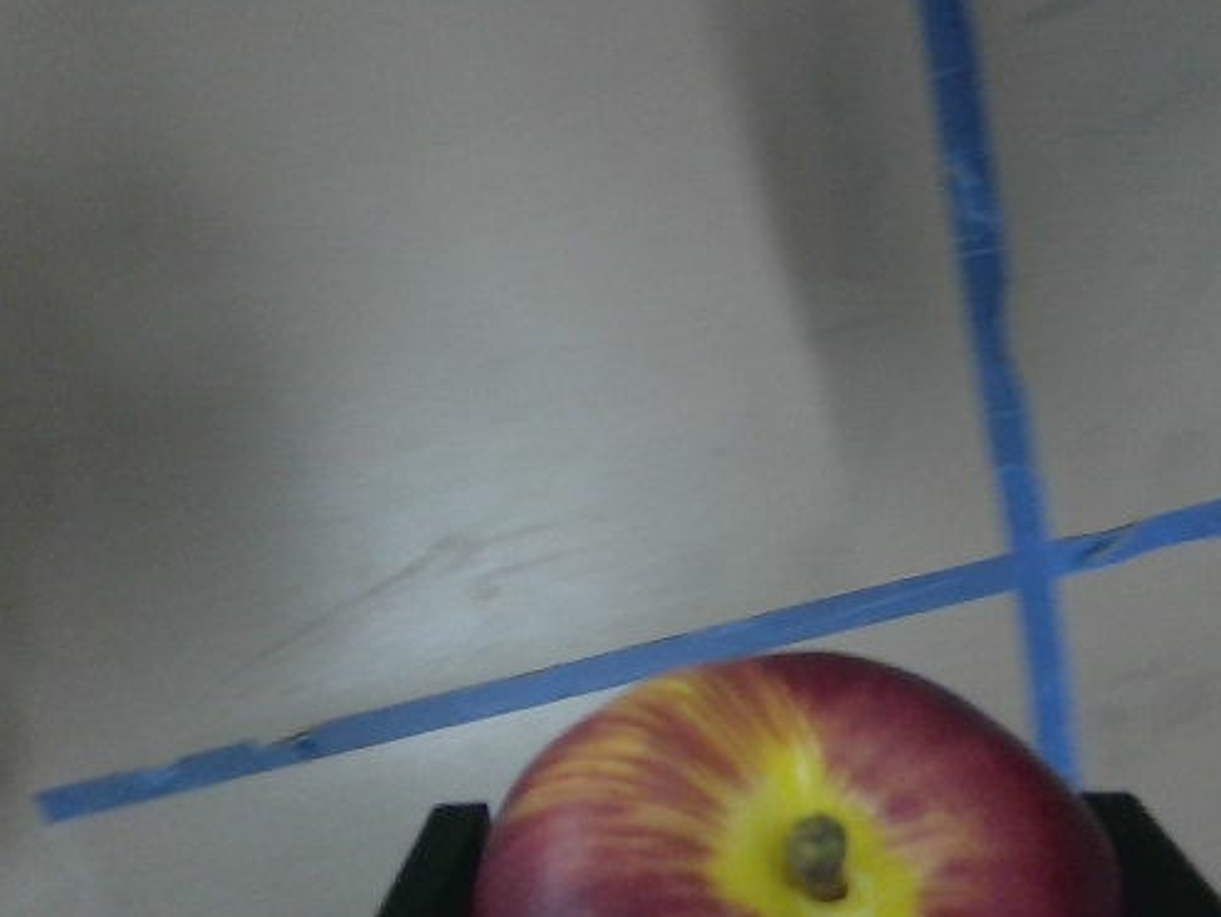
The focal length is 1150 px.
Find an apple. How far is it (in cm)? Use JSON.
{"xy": [772, 836], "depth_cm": 12.6}
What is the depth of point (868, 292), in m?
0.240
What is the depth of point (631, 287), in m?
0.238
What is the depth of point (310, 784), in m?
0.287
